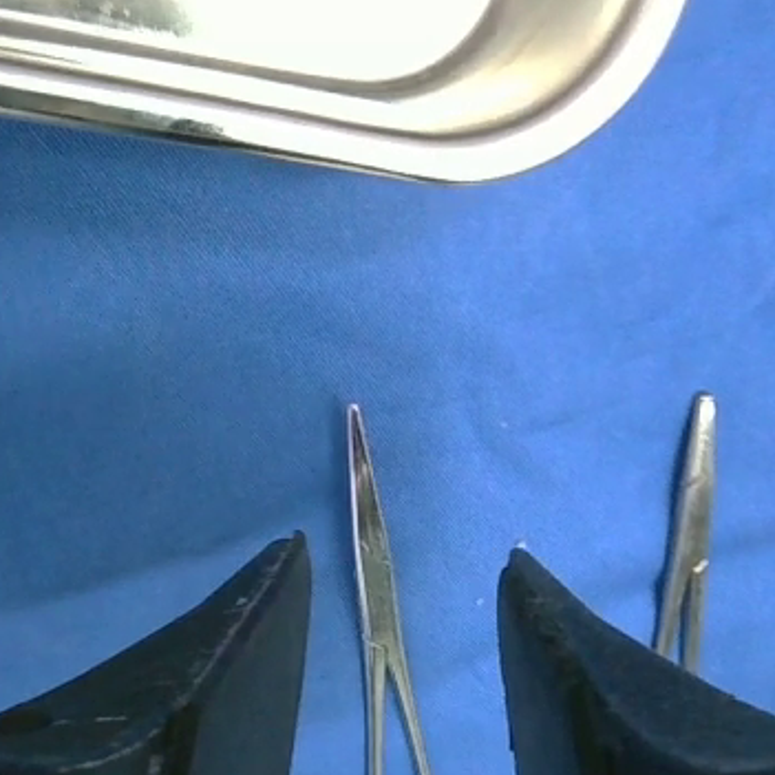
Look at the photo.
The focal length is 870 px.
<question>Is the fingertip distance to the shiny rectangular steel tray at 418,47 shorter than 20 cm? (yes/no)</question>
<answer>Yes</answer>
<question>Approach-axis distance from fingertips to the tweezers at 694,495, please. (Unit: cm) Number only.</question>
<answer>3.5</answer>
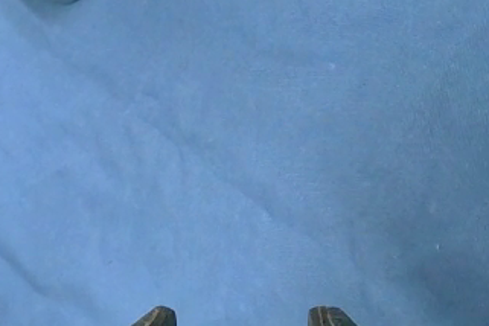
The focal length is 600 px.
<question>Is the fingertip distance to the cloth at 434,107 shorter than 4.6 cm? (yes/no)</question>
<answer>No</answer>
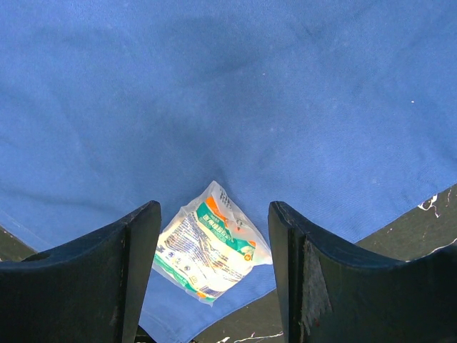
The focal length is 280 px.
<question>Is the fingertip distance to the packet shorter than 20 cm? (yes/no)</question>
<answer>Yes</answer>
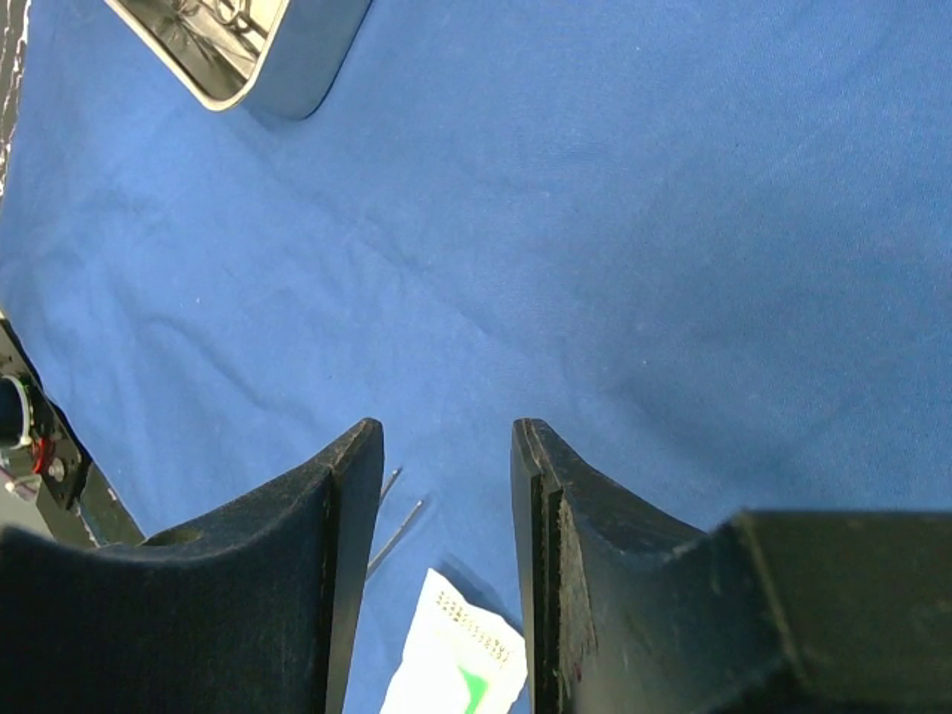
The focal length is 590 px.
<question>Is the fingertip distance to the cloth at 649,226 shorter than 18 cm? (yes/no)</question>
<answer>Yes</answer>
